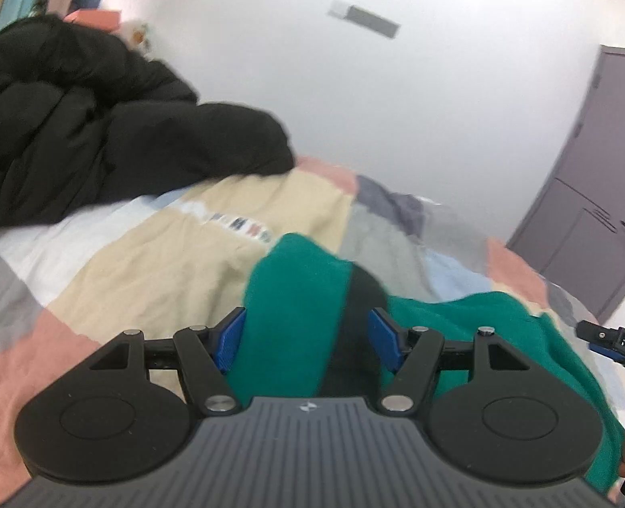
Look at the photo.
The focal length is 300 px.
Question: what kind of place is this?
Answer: It looks like a bedroom, with the camera facing a bed with a patchwork-patterned cover.

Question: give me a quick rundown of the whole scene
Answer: A black gripper is in the foreground, facing a bed with a multicoloured patchwork cover. A green cloth item with a black stripe lies on the bed, and a puffy black item is heaped at the upper left. Behind it are a pale wall and a grey door or cabinet on the right.

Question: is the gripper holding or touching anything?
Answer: Looks like the green and black cloth

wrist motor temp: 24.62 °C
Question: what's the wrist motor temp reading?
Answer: 24.62 °C

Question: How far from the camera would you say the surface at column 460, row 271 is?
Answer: Roughly 50.1 cm.

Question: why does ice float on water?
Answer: Ice is less dense than liquid water, so it floats.

